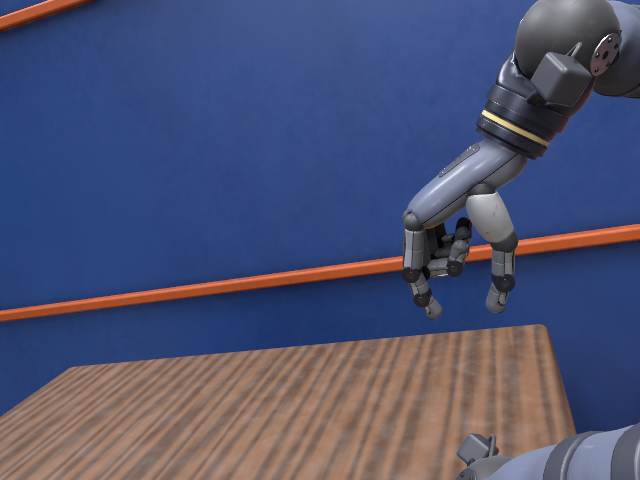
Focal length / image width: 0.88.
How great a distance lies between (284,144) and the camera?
1.734 metres

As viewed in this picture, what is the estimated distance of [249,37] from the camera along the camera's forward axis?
167.4 centimetres

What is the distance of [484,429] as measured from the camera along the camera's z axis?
936 mm

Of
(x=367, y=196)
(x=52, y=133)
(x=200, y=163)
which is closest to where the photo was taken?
(x=367, y=196)

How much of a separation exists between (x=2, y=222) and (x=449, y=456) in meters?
1.891

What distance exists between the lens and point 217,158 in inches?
71.07

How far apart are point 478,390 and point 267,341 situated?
1004 millimetres

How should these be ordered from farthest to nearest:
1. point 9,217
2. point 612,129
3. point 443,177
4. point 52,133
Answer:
point 9,217 > point 52,133 > point 612,129 > point 443,177

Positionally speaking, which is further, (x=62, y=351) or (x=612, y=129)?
(x=62, y=351)

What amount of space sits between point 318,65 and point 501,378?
40.16 inches

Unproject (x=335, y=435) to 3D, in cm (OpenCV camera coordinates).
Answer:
(2.8, 35.3, 101.6)

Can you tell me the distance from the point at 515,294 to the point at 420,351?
540mm

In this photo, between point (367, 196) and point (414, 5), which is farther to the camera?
point (367, 196)

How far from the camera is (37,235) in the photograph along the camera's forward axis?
2.077 meters

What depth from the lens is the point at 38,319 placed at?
2184 mm

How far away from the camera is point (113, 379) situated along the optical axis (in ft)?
4.948

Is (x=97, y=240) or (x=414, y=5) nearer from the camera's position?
(x=414, y=5)

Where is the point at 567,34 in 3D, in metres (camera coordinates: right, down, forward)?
(0.174, -0.144, 0.396)

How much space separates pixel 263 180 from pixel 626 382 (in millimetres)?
1244

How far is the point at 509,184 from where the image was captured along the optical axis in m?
1.591

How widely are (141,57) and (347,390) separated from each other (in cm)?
124.7

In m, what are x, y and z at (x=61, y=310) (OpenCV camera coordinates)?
(-0.966, 0.263, 2.103)

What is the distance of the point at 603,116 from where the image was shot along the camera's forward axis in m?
1.483
